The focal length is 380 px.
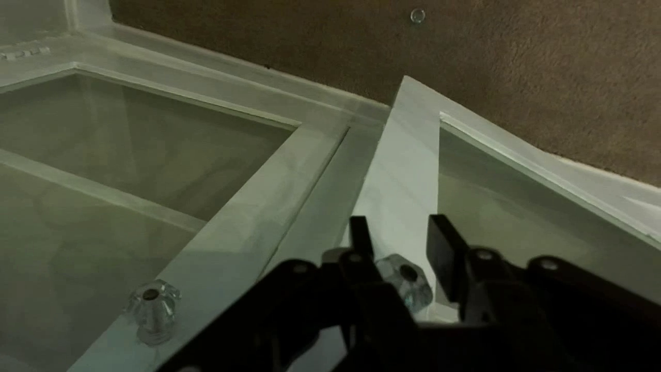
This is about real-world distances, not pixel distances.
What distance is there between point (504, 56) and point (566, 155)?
20.2cm

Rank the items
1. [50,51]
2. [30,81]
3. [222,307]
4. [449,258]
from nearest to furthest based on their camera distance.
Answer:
[449,258], [222,307], [30,81], [50,51]

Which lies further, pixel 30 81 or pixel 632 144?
pixel 632 144

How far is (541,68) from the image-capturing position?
1.905 feet

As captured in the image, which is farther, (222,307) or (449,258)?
(222,307)

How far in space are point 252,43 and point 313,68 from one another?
11.7 cm

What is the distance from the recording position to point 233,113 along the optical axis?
1.806ft

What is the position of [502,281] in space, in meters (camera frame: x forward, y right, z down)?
(0.105, 0.047, 0.026)

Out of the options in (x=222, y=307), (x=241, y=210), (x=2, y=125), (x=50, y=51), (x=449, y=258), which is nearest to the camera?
(x=449, y=258)

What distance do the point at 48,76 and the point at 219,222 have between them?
427mm

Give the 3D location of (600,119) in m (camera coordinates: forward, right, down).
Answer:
(0.596, 0.420, -0.110)

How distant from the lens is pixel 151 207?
393mm

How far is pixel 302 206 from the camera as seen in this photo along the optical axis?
368 millimetres

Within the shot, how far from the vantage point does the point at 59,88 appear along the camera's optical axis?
541 mm

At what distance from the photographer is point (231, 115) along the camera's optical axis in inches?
21.80

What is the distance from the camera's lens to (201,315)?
24.2 cm

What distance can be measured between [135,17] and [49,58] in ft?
0.611

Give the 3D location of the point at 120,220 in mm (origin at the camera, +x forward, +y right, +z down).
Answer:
(391, -219, 33)

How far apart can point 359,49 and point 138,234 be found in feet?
1.448

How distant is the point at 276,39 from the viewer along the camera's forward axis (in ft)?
2.146

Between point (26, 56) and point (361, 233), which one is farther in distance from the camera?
point (26, 56)

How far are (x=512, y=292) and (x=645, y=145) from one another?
678 mm

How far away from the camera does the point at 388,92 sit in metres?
0.651
